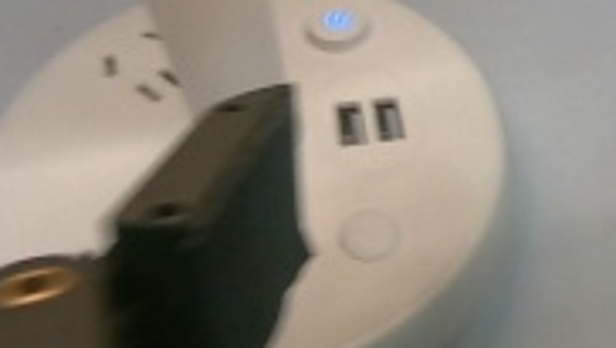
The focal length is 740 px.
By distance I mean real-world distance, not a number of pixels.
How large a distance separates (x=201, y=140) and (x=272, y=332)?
0.025 meters

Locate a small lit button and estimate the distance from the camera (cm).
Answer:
[340,18], 18.9 cm

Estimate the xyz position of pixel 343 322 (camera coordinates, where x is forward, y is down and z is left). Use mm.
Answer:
(143, 28, -7)

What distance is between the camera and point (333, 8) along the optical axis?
19.2cm

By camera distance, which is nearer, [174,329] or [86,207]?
[174,329]

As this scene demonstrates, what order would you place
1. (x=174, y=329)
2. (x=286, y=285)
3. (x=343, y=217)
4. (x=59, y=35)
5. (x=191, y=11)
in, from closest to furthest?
(x=174, y=329) < (x=286, y=285) < (x=191, y=11) < (x=343, y=217) < (x=59, y=35)

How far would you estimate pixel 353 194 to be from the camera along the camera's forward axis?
0.160m

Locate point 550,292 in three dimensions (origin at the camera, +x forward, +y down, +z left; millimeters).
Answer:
(171, 29, -58)

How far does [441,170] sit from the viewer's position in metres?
0.161

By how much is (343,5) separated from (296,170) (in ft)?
0.335

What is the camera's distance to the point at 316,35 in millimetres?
185

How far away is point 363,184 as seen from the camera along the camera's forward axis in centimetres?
16.1

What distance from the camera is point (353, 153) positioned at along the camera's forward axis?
0.543 ft

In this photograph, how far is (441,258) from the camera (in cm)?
14.9

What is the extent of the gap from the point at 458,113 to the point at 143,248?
10.9 cm

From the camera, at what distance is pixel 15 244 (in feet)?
0.533

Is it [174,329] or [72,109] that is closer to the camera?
[174,329]

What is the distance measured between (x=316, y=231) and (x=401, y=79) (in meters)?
0.046
